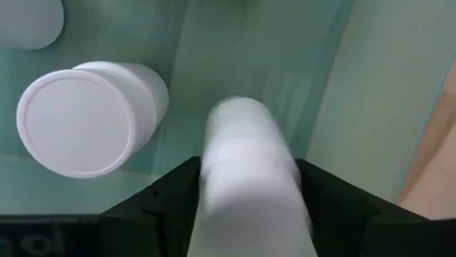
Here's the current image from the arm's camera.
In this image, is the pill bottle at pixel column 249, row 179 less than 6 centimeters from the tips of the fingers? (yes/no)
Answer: yes
